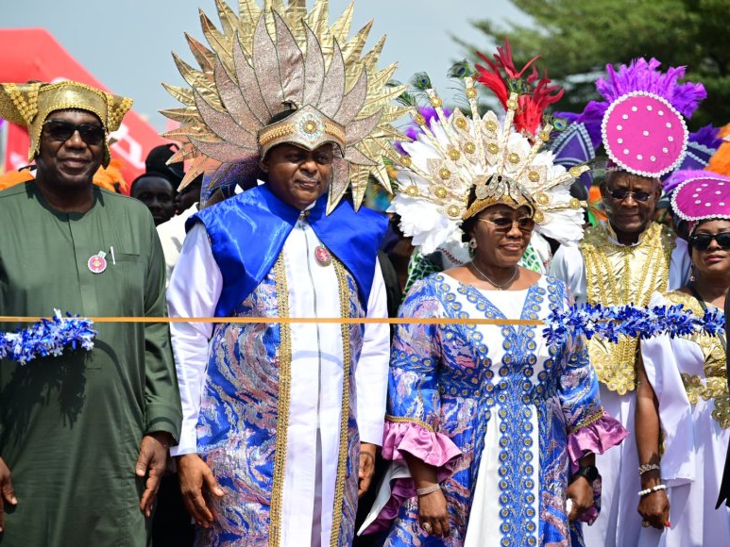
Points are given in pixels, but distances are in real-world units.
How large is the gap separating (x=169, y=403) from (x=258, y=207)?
1069 mm

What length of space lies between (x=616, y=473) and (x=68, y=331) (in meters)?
4.45

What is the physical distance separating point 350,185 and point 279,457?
1.82 m

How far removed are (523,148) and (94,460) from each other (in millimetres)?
3223

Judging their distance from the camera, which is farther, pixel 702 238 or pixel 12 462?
pixel 702 238

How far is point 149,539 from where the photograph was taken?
8840mm

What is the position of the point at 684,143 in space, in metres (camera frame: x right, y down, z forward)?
(1.78, -0.73, 12.67)

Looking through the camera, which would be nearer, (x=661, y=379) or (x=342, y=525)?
(x=342, y=525)

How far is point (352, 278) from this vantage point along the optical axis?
9687 mm

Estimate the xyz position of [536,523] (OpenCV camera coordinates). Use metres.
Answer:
(0.73, 1.06, 9.63)

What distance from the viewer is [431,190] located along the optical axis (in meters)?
10.8

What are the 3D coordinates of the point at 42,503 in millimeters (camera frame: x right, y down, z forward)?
(-1189, 849, 8362)

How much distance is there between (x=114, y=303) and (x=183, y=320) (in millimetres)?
418

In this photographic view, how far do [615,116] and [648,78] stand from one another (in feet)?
1.45

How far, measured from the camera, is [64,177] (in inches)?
342

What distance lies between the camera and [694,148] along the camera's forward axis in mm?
14588

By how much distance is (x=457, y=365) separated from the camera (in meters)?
9.70

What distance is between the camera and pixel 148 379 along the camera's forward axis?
896 cm

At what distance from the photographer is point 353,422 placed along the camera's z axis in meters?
9.51

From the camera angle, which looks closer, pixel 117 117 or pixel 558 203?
pixel 117 117

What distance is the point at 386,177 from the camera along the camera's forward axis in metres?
10.4
